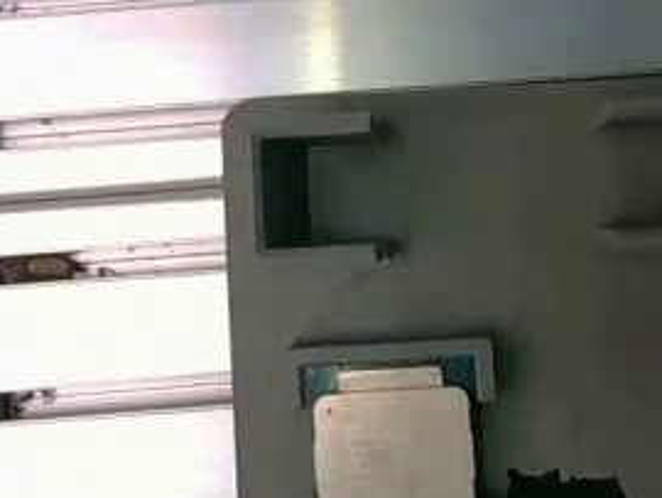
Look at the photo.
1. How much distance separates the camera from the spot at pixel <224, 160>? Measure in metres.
Roughly 0.291 m.
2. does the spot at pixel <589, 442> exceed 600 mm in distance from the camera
no
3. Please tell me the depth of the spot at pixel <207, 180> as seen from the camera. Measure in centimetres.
About 29.7 cm.
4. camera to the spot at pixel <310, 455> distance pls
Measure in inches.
The spot at pixel <310, 455> sits about 11.4 in away.
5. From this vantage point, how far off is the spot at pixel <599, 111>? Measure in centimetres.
I'd estimate 27.0 cm.
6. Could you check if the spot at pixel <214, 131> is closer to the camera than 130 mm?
no
